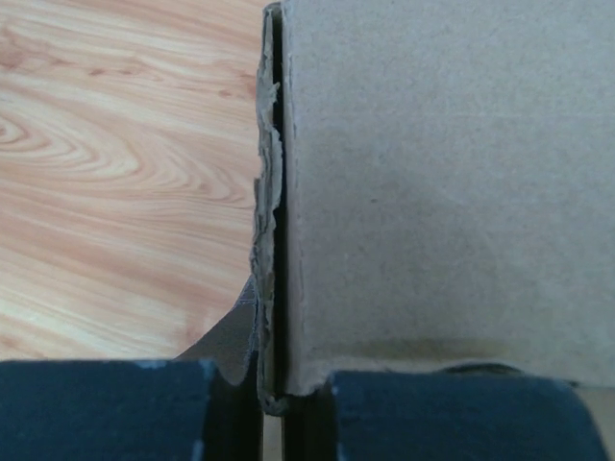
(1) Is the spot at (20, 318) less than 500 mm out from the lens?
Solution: Yep.
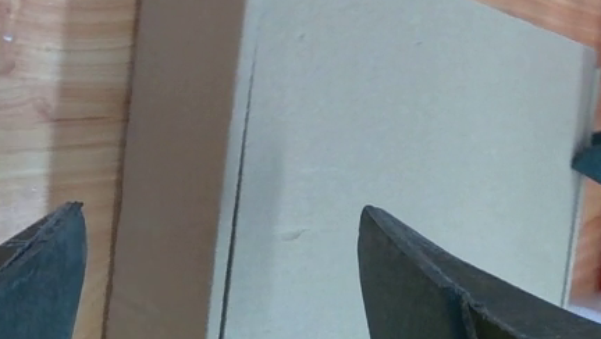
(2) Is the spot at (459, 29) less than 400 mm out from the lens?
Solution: Yep.
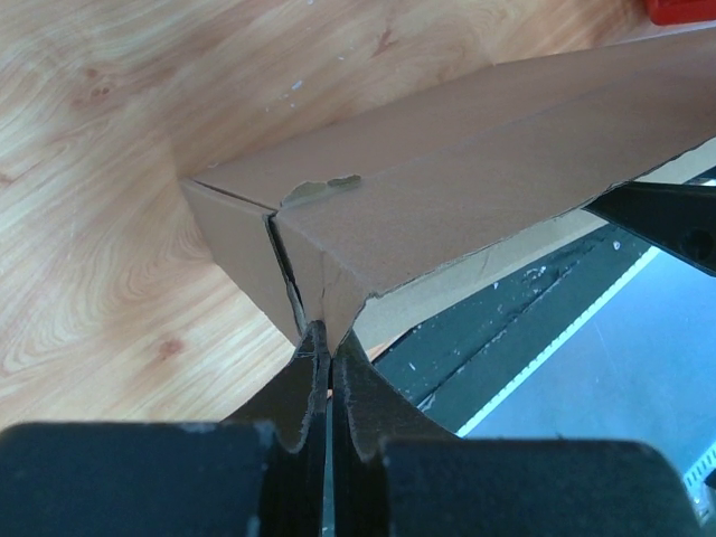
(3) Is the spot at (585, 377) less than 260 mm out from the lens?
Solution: Nope.
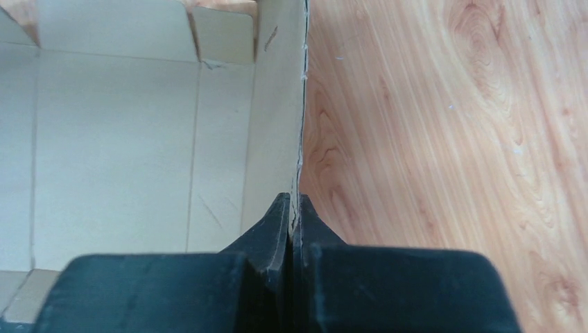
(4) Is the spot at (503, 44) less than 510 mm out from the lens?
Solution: Yep.
